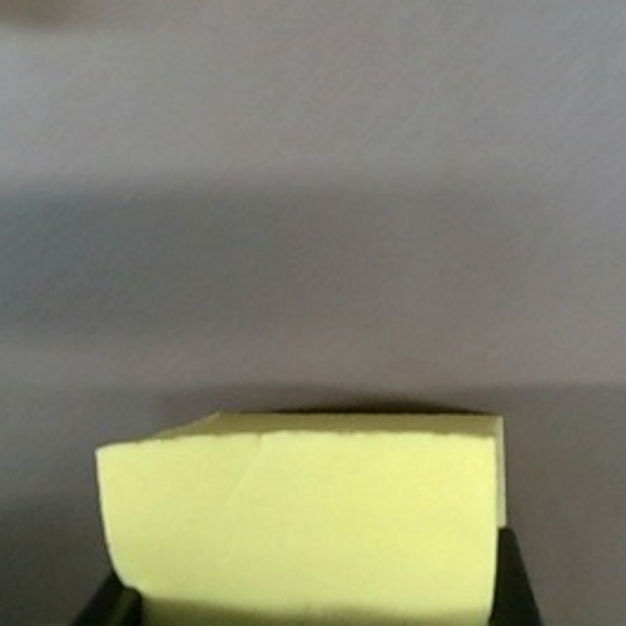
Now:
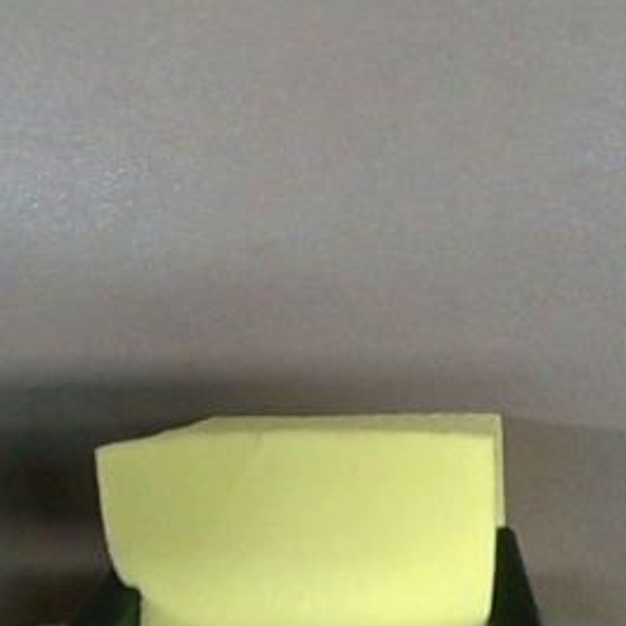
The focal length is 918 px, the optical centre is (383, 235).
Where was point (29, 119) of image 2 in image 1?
out of view
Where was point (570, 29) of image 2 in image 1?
[365, 308]
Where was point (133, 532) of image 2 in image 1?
moved
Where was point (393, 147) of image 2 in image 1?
[190, 419]
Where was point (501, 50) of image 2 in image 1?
[297, 326]
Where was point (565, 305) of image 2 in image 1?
hidden
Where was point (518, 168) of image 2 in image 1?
hidden
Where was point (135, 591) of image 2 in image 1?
on the gripper
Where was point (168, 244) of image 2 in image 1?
out of view
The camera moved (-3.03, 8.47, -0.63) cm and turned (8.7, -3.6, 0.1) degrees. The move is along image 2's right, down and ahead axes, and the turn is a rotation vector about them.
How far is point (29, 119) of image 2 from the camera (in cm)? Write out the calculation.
In image 1: out of view, so can't triangulate
Depth: about 20.4 cm
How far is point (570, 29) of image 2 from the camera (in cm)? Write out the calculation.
In image 1: (365, 308)
Lens distortion: small
Without the rotation = (365, 308) rotated by (-8.7, 3.6, -0.1) degrees = (423, 451)
Parallax in y = 451 - 29 = 422 px
Pixels from centre = 451 - 235 = 216 px
Depth = (focal length * move down - pixels from centre * move ahead) / parallax = (918 * 8.47 - 216 * (-0.63)) / 422 = (7775.46 - (-136.08)) / 422 = 7911.54 / 422 = 18.7 cm
